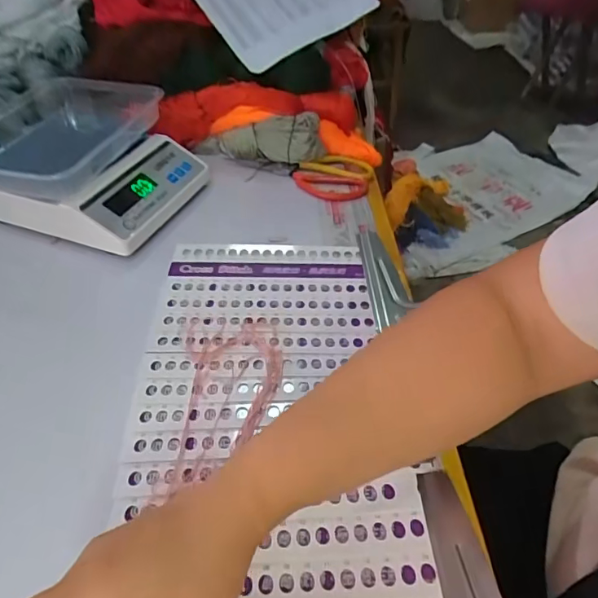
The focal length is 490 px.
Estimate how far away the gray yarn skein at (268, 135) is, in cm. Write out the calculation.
Edges: (193, 151), (319, 128)
Actual span ≈ 18.6 cm
Span in pixels = √((319 − 193)² + (151 − 128)²) = 128 px
Depth = focal length × actual span ÷ span in pixels = 490 × 18.6 ÷ 128 = 71.2 cm
